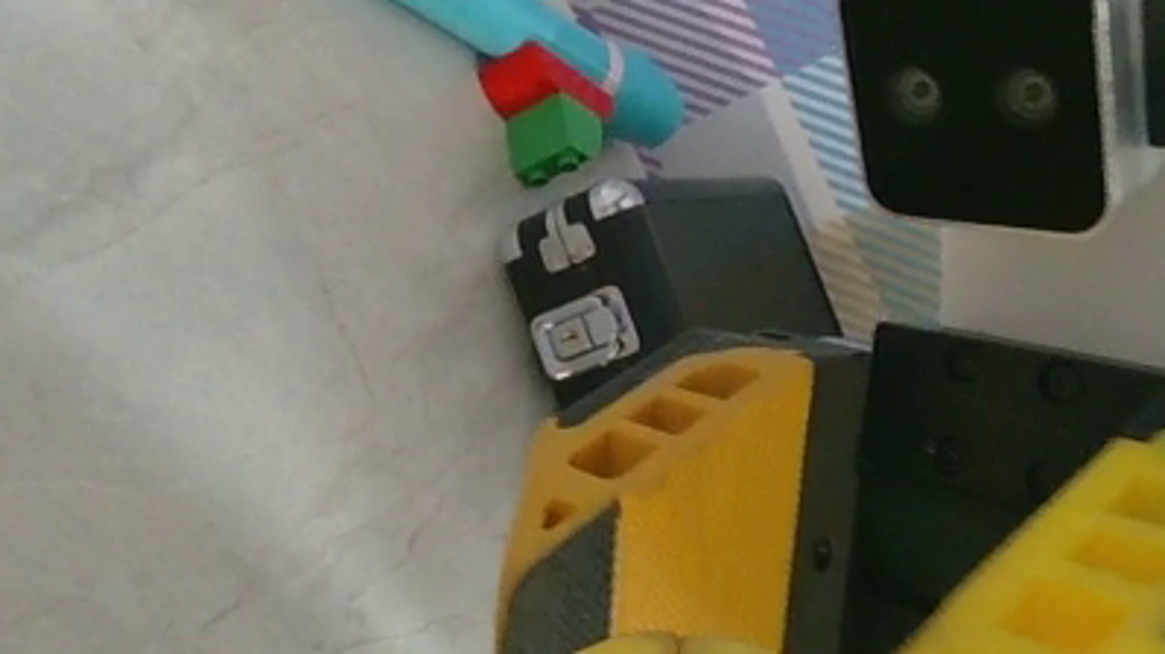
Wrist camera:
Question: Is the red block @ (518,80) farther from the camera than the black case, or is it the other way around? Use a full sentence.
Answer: When the red block @ (518,80) and the black case are compared by camera distance, the farther is the red block.

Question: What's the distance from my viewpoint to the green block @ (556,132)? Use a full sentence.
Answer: The distance from the camera to the green block @ (556,132) is 50.3 cm.

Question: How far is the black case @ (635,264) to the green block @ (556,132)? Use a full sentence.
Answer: A string stretched from the black case @ (635,264) to the green block @ (556,132) would measure 9.7 cm.

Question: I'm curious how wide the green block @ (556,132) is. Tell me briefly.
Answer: The green block @ (556,132) is approximately 4.1 cm in width.

